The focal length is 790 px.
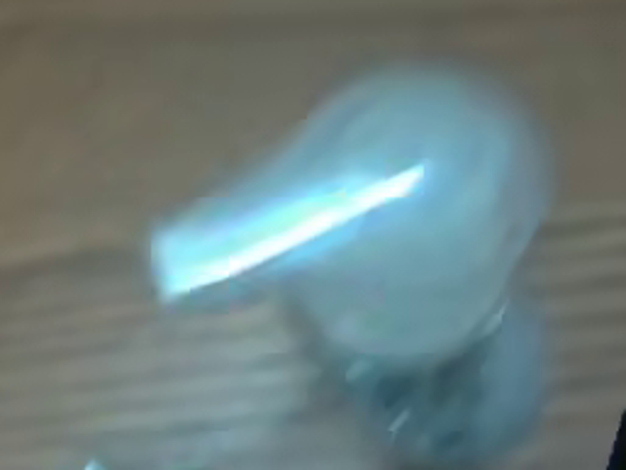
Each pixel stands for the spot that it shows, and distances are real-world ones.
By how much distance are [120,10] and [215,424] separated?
0.545 feet

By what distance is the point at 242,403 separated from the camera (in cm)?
26.5

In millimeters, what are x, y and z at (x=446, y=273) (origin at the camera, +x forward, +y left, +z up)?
(274, -44, -12)

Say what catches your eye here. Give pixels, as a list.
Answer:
- blurred clear bottle (427, 256)

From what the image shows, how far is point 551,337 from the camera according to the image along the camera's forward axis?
0.267m

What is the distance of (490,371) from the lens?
0.265 meters

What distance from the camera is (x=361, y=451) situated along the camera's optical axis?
0.260m

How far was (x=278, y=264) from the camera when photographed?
27.8 cm

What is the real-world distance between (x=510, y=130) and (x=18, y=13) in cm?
20.1

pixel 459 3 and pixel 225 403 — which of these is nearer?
pixel 225 403

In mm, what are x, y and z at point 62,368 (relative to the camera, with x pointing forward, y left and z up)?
(271, 87, -46)

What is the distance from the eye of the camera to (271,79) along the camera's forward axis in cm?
29.7

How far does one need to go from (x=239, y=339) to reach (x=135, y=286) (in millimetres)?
42

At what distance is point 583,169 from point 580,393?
0.247 feet

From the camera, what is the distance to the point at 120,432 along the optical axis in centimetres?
26.5

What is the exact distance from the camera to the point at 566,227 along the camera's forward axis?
0.908 ft

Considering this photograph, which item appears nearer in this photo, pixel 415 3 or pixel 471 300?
pixel 471 300
